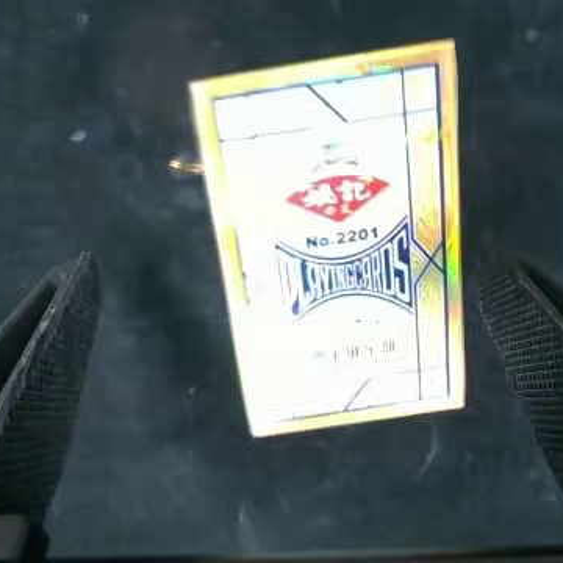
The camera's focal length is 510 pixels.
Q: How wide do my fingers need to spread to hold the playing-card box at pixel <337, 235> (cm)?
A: 6.0 centimeters.
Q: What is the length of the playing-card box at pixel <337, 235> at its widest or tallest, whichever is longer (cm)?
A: 9.6 centimeters.
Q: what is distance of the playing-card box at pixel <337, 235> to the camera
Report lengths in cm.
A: 12.6 centimeters.
